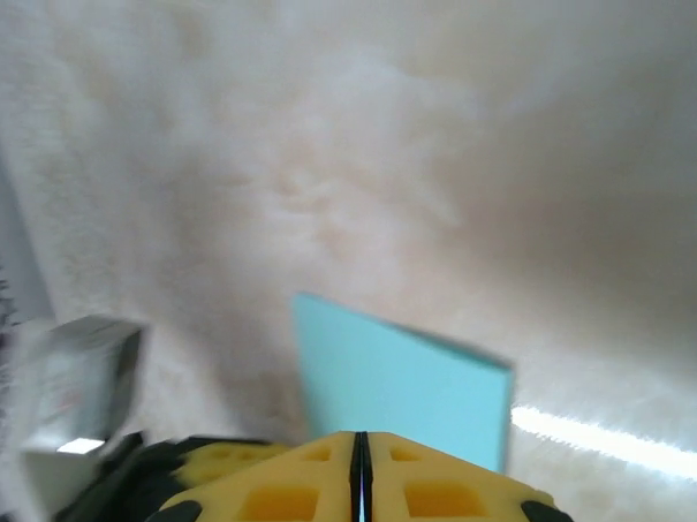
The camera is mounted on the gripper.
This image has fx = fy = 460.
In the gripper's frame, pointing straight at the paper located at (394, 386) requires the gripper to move down.
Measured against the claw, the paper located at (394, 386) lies right.
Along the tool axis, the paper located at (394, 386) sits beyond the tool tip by 5.6cm.
